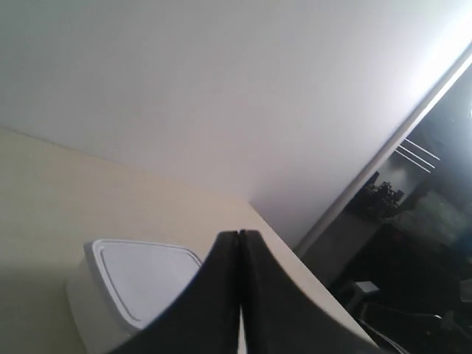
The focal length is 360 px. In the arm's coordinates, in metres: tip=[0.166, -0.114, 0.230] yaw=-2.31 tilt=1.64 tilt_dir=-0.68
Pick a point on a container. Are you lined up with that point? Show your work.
Container: at (139, 276)
Where the gripper would land if lowered vertically: below the picture
Gap right in the picture ≈ 0.021 m
Gap up in the picture ≈ 0.249 m
Picture right, in the arm's axes = (cos(yaw), sin(yaw)) = (cos(-2.31), sin(-2.31)) = (-0.674, -0.739)
Picture up, in the arm's axes = (-sin(yaw), cos(yaw)) = (0.739, -0.674)
Move = gap right · picture right + gap up · picture up = 0.021 · (-0.674, -0.739) + 0.249 · (0.739, -0.674) = (0.170, -0.183) m
Target = tip + move = (0.166, -0.114) + (0.170, -0.183) = (0.336, -0.297) m
Length of the move = √(0.170² + (-0.183)²) = 0.250 m
Lined up (within 0.02 m)? 0.250 ≥ 0.02, so no
